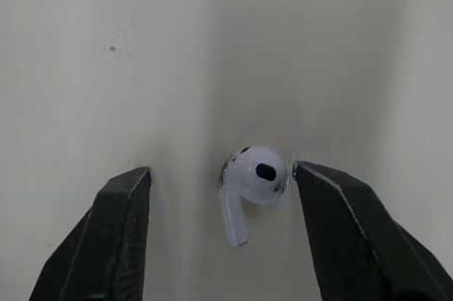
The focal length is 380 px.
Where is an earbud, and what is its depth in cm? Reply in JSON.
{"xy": [249, 183], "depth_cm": 10.0}
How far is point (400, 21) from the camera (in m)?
0.097
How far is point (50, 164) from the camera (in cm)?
10.3
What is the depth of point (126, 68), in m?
0.097
